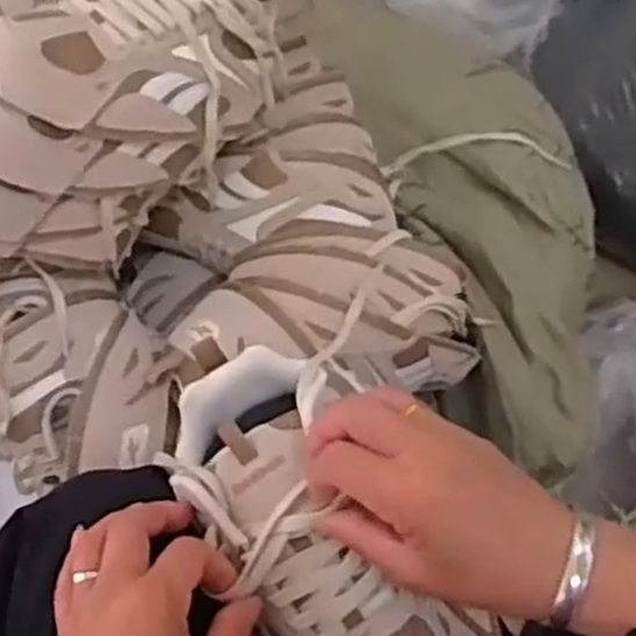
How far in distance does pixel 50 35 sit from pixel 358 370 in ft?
0.953

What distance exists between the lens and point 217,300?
0.630 m

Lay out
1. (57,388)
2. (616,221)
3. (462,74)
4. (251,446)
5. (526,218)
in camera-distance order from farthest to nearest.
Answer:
(616,221) > (462,74) > (526,218) > (57,388) > (251,446)

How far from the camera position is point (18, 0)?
27.49 inches

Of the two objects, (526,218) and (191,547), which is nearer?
(191,547)

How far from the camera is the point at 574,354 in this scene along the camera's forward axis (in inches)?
30.27

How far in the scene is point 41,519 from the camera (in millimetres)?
463

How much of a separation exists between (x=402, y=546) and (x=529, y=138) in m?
0.532

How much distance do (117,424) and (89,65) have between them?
0.237m

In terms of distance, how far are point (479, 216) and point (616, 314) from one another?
20.3cm

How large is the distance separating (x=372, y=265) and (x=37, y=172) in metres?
0.234

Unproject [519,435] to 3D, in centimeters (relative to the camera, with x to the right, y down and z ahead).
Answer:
(15.7, 9.3, 72.1)

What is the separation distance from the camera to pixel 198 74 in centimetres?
62.0

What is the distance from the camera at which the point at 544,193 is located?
81.0cm

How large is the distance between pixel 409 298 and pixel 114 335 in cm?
21.1

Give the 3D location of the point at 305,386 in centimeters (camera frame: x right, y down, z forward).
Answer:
(-0.7, 3.8, 49.3)

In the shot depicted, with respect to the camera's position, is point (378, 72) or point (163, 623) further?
point (378, 72)

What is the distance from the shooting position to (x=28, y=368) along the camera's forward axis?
0.614 meters

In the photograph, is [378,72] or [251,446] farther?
[378,72]

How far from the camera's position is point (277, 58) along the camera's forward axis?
0.679 m

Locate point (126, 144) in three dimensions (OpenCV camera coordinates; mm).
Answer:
(-129, -116, 605)

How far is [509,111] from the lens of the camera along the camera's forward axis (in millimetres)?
862

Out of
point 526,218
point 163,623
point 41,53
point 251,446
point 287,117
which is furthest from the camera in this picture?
point 526,218
